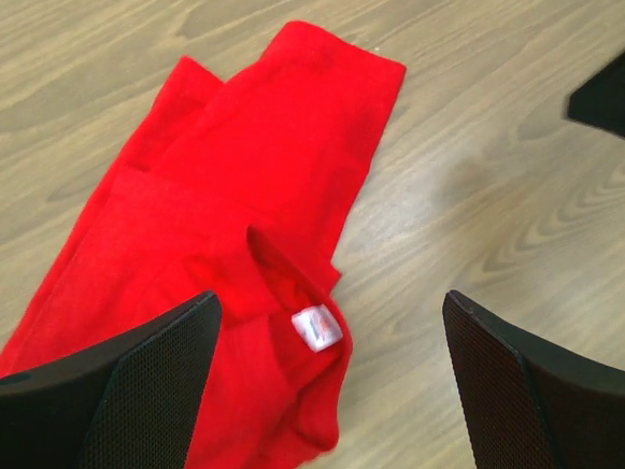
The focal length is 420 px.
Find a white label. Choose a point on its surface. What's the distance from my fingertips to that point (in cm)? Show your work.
Where the fingertips would meet: pixel (329, 301), depth ≈ 14.9 cm
White label: pixel (314, 323), depth ≈ 26.7 cm
Forward = object depth - fingertip depth = 26.7 - 14.9 = 11.8 cm
Right of the fingertips ≈ -1.4 cm
Down from the fingertips ≈ 2.9 cm
Straight-line distance = √(forward² + right² + down²) = √(11.8² + (-1.4)² + 2.9²) = 12.2 cm
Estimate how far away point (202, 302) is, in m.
0.133
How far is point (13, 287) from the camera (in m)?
0.286
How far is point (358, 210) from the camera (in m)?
0.309
